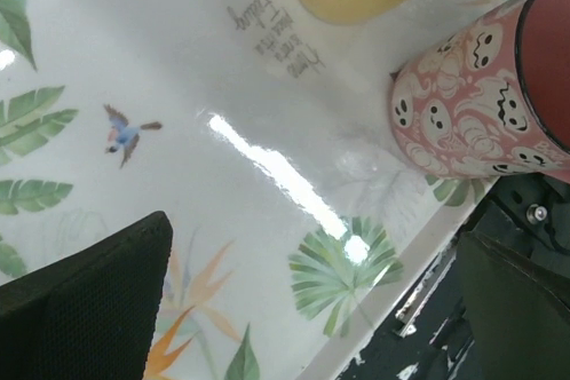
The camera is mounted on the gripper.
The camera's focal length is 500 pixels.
Estimate the left/right move needed to align the gripper with the pink cup at x=509, y=93. Reply in plain English. Measured left/right from the fingertips, the pink cup at x=509, y=93 sits 0.080 m to the right.
Along the approach vector, what's the offset from the TCP to the pink cup at x=509, y=93? Reply in plain English. The axial distance from the jaws to the pink cup at x=509, y=93 is 0.080 m.
